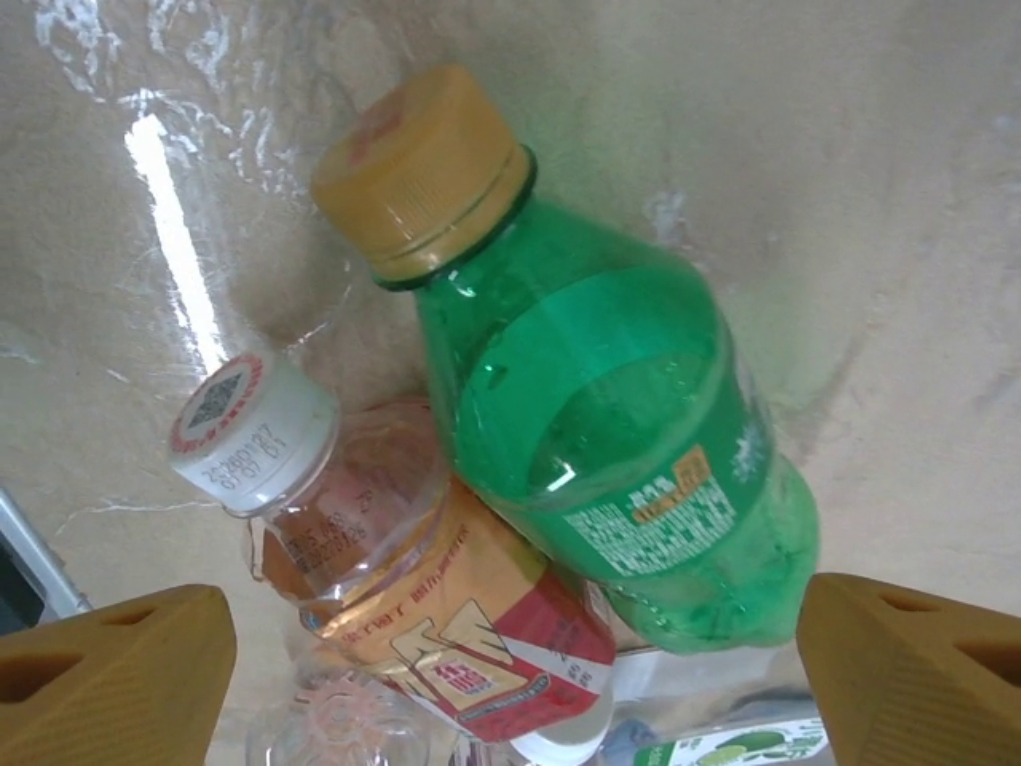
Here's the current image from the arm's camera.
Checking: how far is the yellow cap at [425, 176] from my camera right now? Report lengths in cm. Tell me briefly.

The yellow cap at [425, 176] has a depth from the camera of 8.2cm.

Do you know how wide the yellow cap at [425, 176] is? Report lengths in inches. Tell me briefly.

The true width of the yellow cap at [425, 176] is 1.1in.

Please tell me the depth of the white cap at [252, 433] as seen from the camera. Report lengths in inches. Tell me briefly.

The estimated depth of the white cap at [252, 433] from the camera is 4.5in.

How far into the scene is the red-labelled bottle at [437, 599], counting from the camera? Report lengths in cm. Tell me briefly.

The distance between the lens and the red-labelled bottle at [437, 599] is 13.4cm.

